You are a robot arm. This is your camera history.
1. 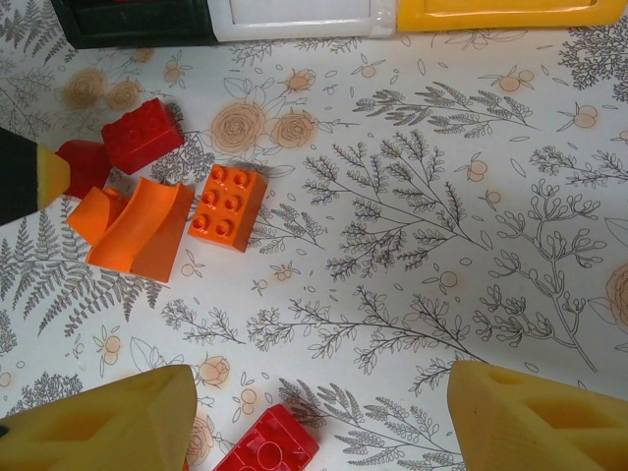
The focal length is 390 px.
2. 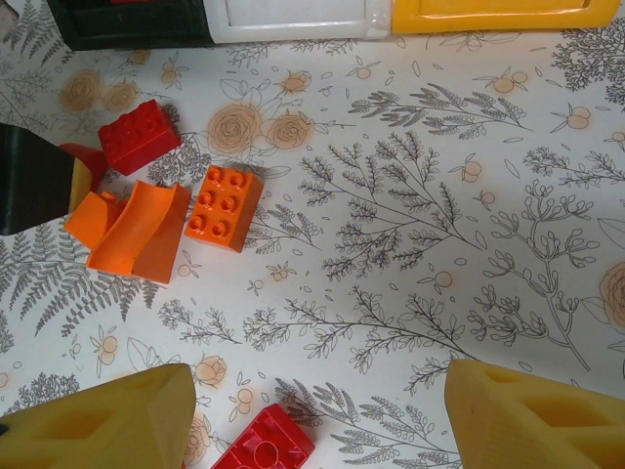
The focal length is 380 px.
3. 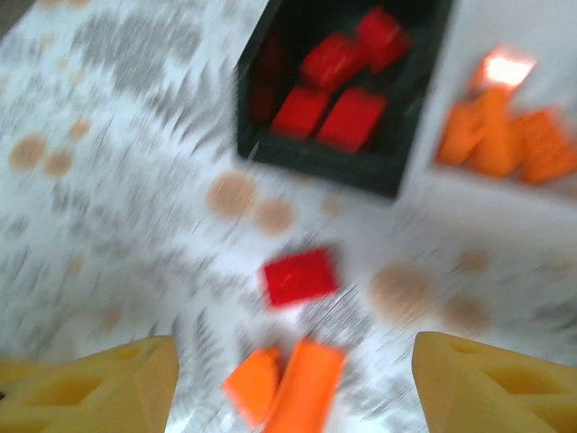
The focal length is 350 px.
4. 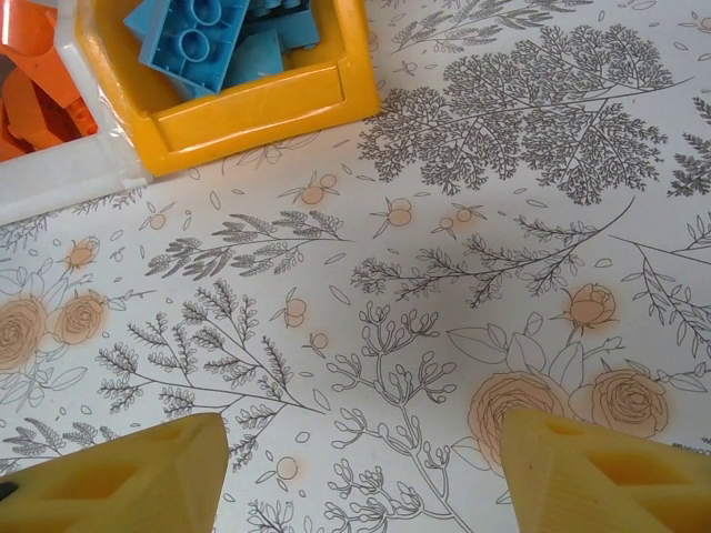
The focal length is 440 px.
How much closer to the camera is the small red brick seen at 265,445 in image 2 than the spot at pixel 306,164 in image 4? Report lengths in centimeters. 4.4
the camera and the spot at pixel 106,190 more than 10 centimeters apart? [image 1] yes
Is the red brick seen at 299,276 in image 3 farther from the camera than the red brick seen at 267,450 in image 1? yes
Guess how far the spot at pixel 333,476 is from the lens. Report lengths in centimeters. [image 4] 17.7
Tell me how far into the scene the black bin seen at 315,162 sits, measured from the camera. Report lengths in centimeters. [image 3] 23.8
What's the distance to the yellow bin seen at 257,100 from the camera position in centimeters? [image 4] 20.0
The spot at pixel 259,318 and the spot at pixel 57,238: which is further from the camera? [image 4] spot at pixel 57,238
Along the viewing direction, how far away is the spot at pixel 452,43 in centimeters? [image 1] 25.2
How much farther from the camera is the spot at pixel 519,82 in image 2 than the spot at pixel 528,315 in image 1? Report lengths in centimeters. 3.7
